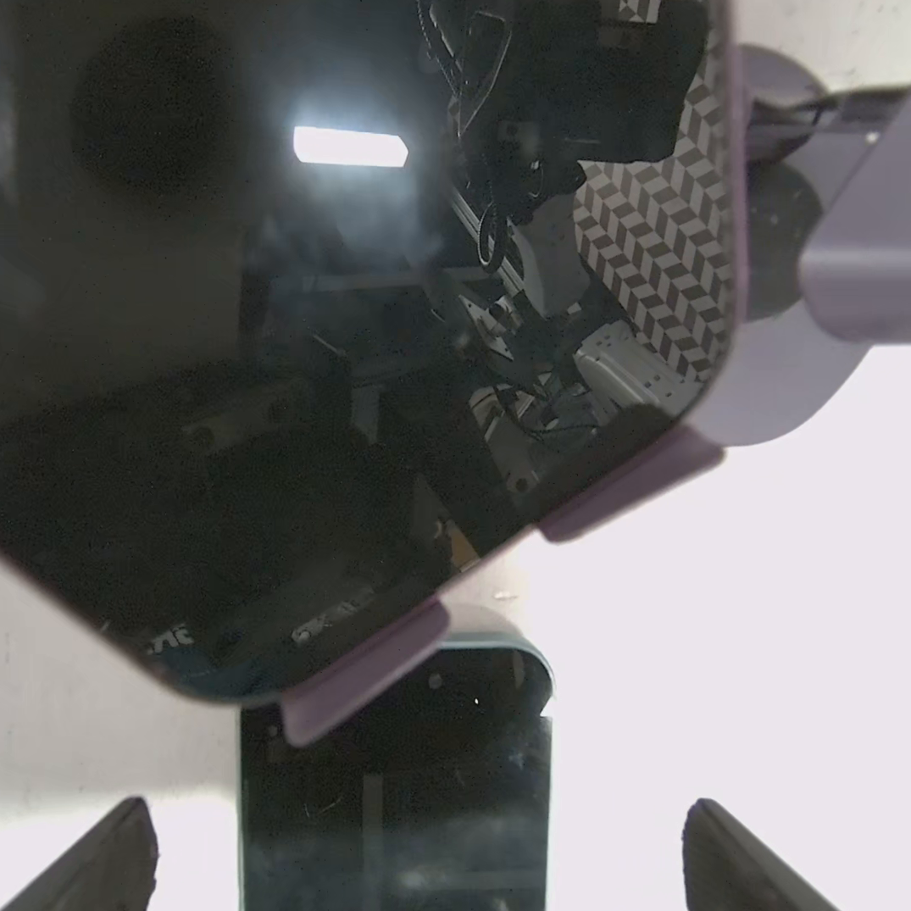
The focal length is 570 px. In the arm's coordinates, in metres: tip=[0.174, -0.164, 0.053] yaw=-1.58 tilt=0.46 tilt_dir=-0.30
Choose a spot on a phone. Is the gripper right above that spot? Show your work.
Phone: at (392, 829)
Where the gripper would land: (368, 712)
Offset right in the image ≈ 0.005 m
Offset up in the image ≈ -0.027 m
Image right, in the arm's axes = (cos(yaw), sin(yaw)) = (cos(-1.58), sin(-1.58)) = (-0.009, -1.000)
Image up, in the arm's axes = (-sin(yaw), cos(yaw)) = (1.000, -0.009)
Move = offset right * image right + offset up * image up = 0.005 * (-0.009, -1.000) + (-0.027) * (1.000, -0.009) = (-0.027, -0.005) m
Goal = tip + move = (0.174, -0.164) + (-0.027, -0.005) = (0.147, -0.169) m
Length of the move = sqrt((-0.027)^2 + (-0.005)^2) = 0.027 m
Lined up (within 0.02 m)? 0.027 >= 0.02, so no
